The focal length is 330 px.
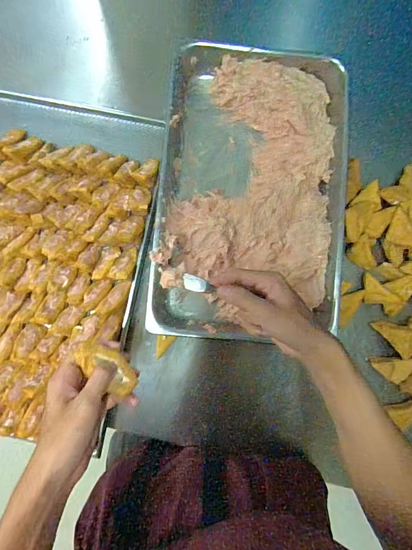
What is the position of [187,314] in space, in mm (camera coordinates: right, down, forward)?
(-35, 72, 613)

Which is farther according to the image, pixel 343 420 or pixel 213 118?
pixel 213 118

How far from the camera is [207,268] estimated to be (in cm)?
60.6

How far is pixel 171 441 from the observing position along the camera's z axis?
601 mm

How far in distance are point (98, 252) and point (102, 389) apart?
32.1 cm

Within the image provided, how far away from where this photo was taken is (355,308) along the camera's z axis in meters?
0.615

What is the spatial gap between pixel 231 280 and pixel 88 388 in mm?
205

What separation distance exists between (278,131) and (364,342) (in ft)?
1.414

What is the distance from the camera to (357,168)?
23.79 inches

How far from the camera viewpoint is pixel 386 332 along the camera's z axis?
601mm

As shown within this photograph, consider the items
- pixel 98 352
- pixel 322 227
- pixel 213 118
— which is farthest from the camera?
pixel 213 118

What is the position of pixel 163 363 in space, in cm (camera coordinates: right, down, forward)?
(-8.0, 16.6, 62.4)

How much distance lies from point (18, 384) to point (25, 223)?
0.983 feet

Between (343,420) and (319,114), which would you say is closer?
(343,420)

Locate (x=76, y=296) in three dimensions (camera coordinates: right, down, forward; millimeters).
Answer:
(-226, 38, 579)

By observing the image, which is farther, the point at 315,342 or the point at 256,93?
the point at 256,93

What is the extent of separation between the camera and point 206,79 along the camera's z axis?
2.098 feet

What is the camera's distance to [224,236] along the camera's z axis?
596 millimetres

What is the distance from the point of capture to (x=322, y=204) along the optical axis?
60.8 centimetres

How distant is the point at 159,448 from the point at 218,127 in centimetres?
62.0

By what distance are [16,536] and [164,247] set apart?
409 millimetres

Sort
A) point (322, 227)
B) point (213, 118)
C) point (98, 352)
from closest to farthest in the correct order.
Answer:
point (98, 352)
point (322, 227)
point (213, 118)

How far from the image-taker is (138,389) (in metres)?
0.616
